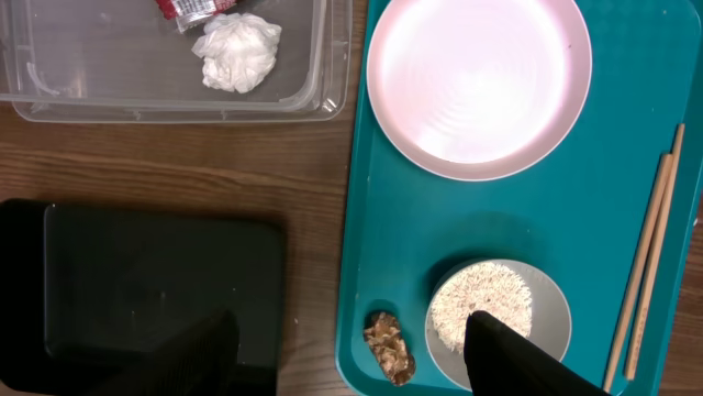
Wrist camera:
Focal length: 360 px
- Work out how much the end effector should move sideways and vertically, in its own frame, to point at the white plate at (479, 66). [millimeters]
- Right by 114 mm / up by 39 mm.
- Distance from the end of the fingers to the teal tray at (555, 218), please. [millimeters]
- 302 mm.
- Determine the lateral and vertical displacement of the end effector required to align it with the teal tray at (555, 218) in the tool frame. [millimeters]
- Right by 189 mm / down by 89 mm.
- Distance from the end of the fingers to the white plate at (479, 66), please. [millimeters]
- 292 mm.
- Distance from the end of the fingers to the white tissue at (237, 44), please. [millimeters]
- 271 mm.
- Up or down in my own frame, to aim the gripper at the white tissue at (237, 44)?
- Up.
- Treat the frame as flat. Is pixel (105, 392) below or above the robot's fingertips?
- Below.
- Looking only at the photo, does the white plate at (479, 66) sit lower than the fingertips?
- No.
